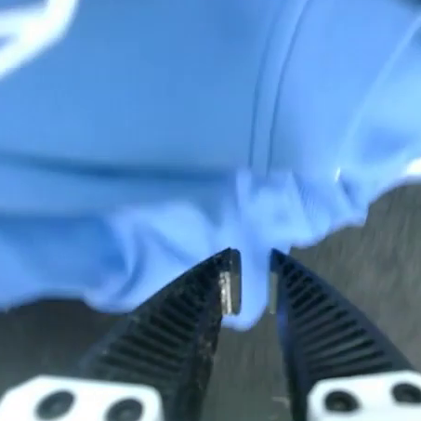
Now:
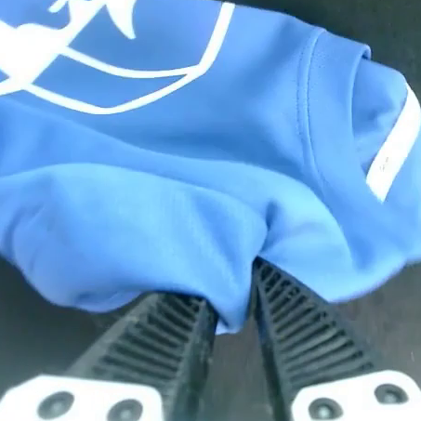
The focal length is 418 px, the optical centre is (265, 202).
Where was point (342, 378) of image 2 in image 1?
on the gripper
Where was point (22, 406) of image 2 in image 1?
on the gripper
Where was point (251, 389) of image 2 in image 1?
[242, 388]
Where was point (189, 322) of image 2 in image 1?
on the gripper
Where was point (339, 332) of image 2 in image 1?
on the gripper
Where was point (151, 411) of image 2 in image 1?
on the gripper
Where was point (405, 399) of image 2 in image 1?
on the gripper
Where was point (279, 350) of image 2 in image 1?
on the gripper
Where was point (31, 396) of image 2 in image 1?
on the gripper
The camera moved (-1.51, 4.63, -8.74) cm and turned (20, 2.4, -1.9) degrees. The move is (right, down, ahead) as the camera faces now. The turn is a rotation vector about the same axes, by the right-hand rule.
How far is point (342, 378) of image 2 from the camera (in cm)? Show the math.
Same point in image 1: it moves with the camera, so can't triangulate
Depth ≈ 8.3 cm
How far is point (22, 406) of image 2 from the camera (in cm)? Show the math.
Same point in image 1: it moves with the camera, so can't triangulate
Depth ≈ 7.1 cm
